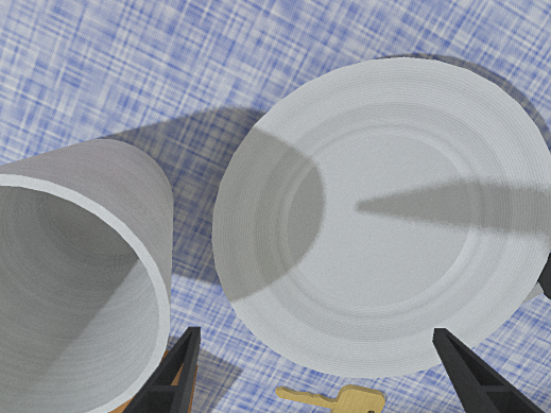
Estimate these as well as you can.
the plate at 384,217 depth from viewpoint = 22.0 cm
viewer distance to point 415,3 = 19.2 cm
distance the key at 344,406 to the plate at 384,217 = 11.0 cm
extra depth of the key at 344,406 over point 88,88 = 6.2 cm
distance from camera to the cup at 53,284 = 19.5 cm
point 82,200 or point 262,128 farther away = Point 262,128
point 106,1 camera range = 18.6 cm
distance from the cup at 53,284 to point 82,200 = 8.9 cm
